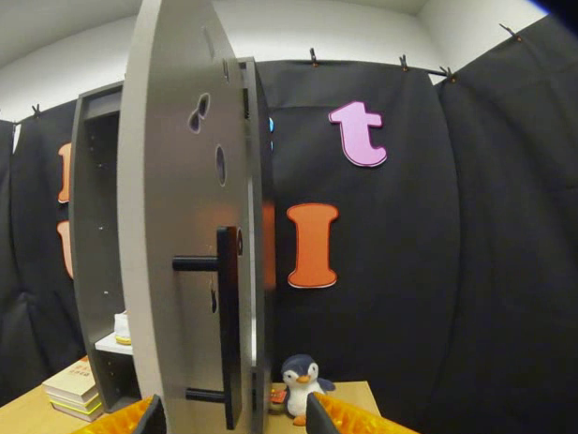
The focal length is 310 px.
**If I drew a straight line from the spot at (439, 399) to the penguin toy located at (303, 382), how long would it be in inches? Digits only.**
26.0

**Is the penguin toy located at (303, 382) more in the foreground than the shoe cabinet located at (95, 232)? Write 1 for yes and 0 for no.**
0

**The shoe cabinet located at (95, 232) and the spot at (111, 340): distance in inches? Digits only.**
10.3

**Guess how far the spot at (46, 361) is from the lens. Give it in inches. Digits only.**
32.1

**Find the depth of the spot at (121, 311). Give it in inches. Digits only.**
23.2

